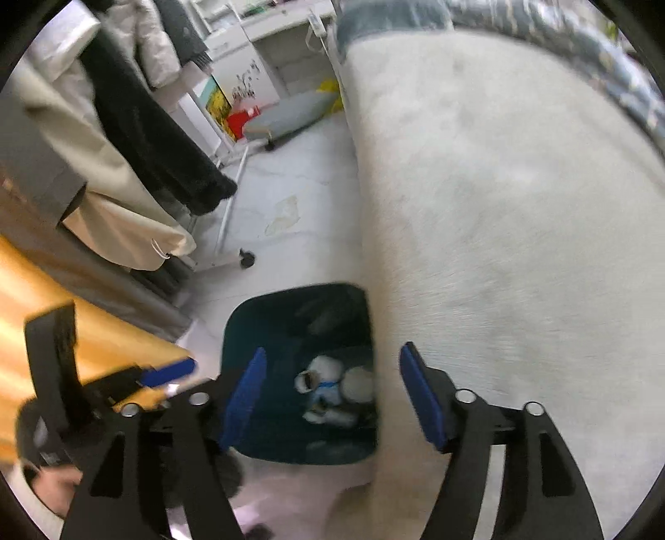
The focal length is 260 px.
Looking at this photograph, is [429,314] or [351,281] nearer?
[429,314]

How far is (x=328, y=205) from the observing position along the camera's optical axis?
31.16 inches

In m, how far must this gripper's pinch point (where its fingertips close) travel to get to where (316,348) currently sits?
0.424

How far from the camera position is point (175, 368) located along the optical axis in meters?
0.198

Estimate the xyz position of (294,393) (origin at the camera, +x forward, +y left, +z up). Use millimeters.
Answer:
(503, 80, -244)

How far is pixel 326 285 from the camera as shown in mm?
321

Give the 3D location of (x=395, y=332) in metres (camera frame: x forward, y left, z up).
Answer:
(0.153, -0.039, -0.032)

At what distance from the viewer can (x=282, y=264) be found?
737 millimetres

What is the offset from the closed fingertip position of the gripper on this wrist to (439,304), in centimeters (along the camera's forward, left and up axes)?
(0.3, -5.8, 2.3)

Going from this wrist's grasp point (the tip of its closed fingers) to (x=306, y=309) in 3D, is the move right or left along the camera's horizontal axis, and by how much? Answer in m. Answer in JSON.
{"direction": "left", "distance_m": 0.037}

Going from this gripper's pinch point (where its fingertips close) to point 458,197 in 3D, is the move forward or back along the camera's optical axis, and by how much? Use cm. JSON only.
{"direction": "forward", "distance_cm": 2.3}

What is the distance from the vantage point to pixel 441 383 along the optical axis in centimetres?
8.3

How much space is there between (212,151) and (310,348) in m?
1.138

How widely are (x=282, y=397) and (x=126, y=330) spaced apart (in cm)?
41.2

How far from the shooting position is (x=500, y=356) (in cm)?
10.1

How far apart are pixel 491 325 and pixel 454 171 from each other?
118 millimetres

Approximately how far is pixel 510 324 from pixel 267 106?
5.430 feet

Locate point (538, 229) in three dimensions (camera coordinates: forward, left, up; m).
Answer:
(0.117, -0.128, 0.031)

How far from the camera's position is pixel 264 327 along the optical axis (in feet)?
1.270

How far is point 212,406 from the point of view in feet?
0.246

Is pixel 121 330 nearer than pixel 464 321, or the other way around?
pixel 464 321

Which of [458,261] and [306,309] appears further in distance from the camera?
[306,309]

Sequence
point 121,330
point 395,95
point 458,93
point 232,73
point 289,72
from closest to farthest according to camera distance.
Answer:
point 458,93
point 395,95
point 121,330
point 232,73
point 289,72

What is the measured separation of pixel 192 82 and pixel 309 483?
4.292 ft

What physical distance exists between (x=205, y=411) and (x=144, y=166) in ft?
1.649

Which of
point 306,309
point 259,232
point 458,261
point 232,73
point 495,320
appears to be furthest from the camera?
point 232,73

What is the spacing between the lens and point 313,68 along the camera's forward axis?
4.096ft
